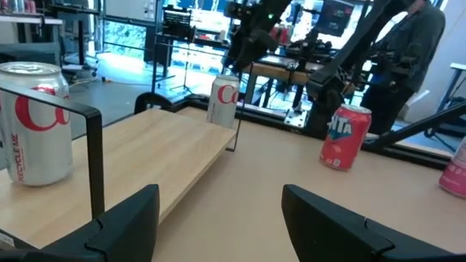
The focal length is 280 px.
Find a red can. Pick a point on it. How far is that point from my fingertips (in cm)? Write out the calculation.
Where the fingertips would meet: at (221, 197), depth ≈ 11.0 cm
Red can: at (351, 119), depth ≈ 51.1 cm
Forward = object depth - fingertip depth = 51.1 - 11.0 = 40.1 cm
Right of the fingertips ≈ 27.9 cm
Down from the fingertips ≈ -7.4 cm
Total distance = √(forward² + right² + down²) = √(40.1² + 27.9² + (-7.4)²) = 49.4 cm
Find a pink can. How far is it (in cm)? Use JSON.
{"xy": [450, 181], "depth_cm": 52.1}
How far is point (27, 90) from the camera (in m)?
0.171
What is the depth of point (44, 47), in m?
2.734
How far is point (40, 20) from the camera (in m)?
2.612
